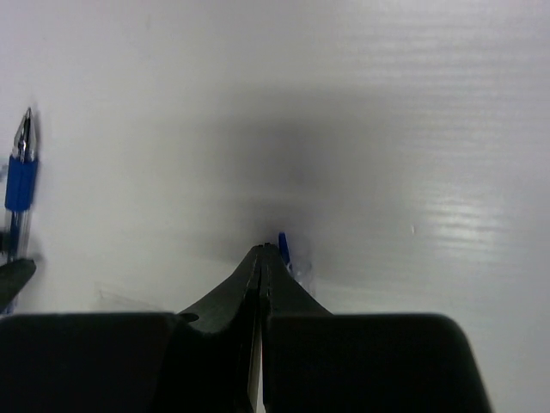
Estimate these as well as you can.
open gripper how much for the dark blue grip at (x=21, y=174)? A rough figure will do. 1 cm.
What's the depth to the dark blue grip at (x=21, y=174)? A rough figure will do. 16 cm.
